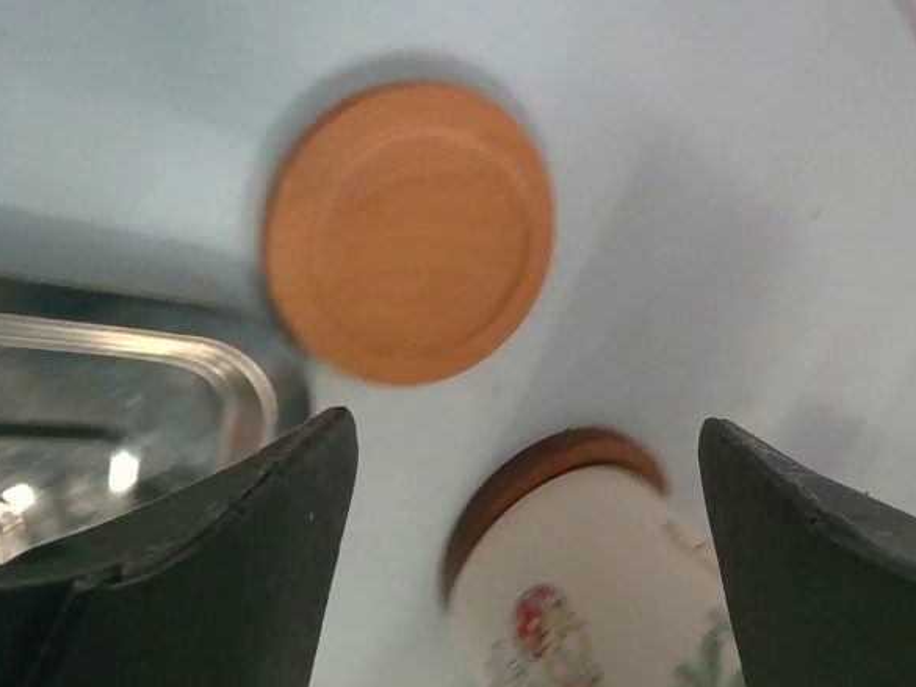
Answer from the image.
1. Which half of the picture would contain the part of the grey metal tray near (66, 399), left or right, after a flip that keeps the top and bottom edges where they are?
right
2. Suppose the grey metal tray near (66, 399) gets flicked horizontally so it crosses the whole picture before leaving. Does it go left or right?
right
